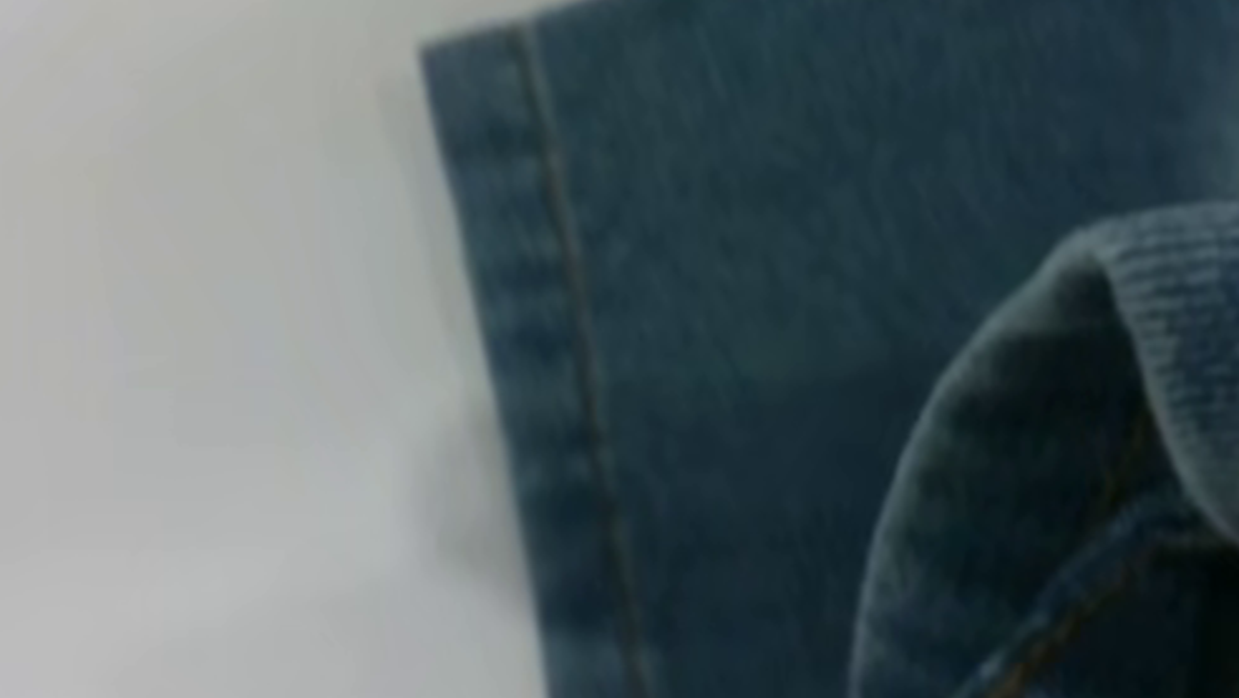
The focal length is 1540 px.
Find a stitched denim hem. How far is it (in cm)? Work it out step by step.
Pixel: (492, 122)
Endpoints: (514, 483), (606, 465)
Size in pixels = √((606 − 514)² + (483 − 465)²) = 94 px
Actual size ≈ 1.4 cm
Depth = focal length × actual size / size in pixels = 1540 × 1.4 / 94 = 22.9 cm
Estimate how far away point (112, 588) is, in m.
0.235
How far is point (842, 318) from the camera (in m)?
0.246
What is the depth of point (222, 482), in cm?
24.0
